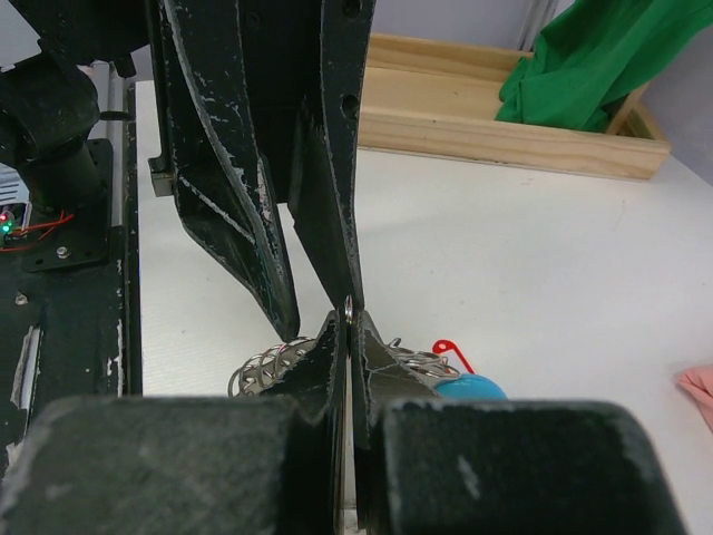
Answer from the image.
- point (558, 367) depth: 36.9 centimetres
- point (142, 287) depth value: 38.8 centimetres
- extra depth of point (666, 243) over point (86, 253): 8.6 centimetres
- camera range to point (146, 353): 34.7 centimetres
